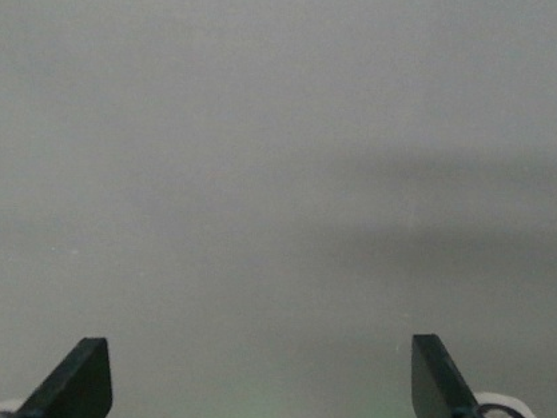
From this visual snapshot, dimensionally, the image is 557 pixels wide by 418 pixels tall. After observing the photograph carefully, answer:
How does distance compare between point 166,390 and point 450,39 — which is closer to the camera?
point 450,39

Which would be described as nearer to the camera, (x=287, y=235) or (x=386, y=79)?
(x=386, y=79)

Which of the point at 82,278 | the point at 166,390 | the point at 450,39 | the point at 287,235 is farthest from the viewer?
the point at 166,390

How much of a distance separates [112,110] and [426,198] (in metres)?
0.340

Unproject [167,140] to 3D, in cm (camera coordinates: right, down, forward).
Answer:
(-11.6, -7.2, 54.5)

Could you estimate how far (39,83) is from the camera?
53.9 cm

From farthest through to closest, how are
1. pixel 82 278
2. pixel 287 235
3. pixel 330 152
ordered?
pixel 82 278, pixel 287 235, pixel 330 152

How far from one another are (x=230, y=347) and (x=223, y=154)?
0.237 meters

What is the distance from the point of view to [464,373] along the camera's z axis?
604 millimetres

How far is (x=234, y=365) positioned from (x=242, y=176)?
238 millimetres

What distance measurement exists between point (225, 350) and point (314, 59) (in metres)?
0.355

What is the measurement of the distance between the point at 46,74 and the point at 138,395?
403mm

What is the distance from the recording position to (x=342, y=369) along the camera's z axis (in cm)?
62.1

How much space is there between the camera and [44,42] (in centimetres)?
52.3

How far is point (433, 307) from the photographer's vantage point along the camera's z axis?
578 mm

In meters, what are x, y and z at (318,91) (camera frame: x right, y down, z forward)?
(0.040, -0.117, 0.508)

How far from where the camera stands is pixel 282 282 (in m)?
0.588

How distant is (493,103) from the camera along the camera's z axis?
0.492m

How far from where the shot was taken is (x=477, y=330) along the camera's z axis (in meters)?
0.582

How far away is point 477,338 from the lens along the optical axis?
585 millimetres

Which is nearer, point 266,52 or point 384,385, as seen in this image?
point 266,52

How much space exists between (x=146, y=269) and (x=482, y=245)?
374 millimetres

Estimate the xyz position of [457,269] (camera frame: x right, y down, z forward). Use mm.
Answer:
(194, 65, 558)
